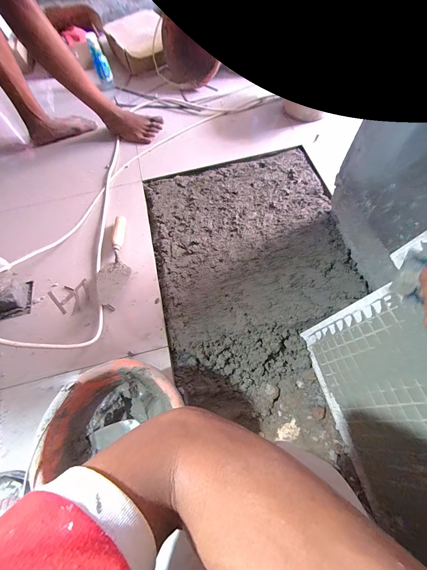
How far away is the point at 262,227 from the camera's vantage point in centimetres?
74.0

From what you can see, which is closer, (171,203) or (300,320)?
(300,320)

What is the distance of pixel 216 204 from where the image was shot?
782mm

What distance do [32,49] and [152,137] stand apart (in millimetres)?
362

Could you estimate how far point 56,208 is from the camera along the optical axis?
1278mm

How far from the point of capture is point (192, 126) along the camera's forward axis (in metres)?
0.898

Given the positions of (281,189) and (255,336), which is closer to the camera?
(255,336)

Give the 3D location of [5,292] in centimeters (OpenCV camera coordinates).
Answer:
(-52.4, 1.8, 60.8)

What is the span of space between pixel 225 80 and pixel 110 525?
1.257 meters

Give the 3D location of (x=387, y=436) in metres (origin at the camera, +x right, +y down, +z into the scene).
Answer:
(0.317, 0.274, 0.438)

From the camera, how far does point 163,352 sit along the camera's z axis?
608 millimetres

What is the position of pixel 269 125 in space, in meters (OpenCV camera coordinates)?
(0.207, -0.586, 0.886)

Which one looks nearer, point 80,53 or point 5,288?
point 5,288

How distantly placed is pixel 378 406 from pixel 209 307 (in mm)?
405

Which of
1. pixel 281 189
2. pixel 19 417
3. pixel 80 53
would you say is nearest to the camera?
pixel 19 417

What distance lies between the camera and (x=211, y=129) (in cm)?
89.8

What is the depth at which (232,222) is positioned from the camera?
75.5cm

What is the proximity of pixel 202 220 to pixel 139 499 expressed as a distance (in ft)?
2.279

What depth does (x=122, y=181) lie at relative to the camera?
837 mm

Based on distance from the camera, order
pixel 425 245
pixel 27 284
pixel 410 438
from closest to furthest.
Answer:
pixel 425 245 < pixel 410 438 < pixel 27 284

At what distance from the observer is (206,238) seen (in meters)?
0.741

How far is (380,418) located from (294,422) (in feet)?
0.602

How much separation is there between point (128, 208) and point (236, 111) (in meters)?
0.531
